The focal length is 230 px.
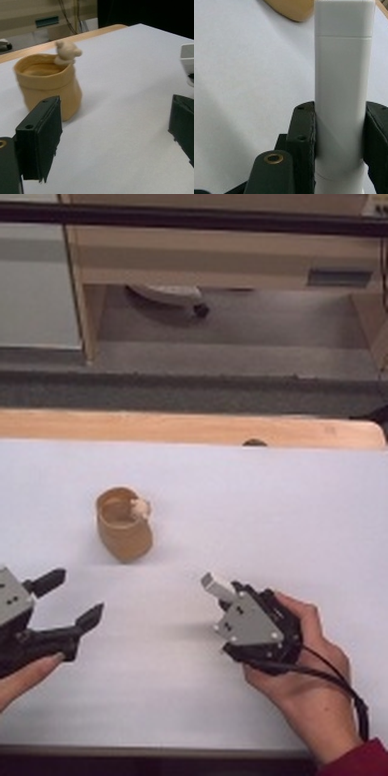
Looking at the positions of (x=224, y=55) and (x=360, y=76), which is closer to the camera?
(x=360, y=76)

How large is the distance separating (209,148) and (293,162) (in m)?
0.09

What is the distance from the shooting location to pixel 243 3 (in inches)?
8.85

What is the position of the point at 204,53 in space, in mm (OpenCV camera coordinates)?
(-60, -30, 174)

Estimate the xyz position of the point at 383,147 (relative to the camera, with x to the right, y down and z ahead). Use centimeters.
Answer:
(3.0, 1.7, 7.3)

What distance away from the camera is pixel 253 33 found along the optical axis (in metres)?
0.21

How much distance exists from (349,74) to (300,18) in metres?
0.18

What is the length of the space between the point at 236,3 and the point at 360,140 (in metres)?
0.18

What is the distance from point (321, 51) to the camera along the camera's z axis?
0.08 metres

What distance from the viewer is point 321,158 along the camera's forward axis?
91 millimetres

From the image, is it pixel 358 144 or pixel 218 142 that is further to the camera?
pixel 218 142

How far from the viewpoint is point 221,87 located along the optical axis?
0.544 ft

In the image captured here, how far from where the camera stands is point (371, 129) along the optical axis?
83mm

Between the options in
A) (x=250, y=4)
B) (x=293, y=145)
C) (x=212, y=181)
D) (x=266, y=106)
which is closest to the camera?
(x=293, y=145)

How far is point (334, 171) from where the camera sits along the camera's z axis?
0.09 metres

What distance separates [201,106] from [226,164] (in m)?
0.04

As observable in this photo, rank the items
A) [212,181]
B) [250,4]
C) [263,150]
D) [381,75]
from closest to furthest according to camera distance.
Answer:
[212,181], [263,150], [250,4], [381,75]

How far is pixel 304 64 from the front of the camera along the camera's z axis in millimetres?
221

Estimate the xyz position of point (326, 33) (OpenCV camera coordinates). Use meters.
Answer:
(0.012, -0.021, 0.076)

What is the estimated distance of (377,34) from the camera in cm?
33.9

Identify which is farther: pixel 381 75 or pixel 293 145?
pixel 381 75

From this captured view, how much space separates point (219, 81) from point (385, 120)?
0.398 feet

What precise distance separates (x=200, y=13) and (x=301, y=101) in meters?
0.10
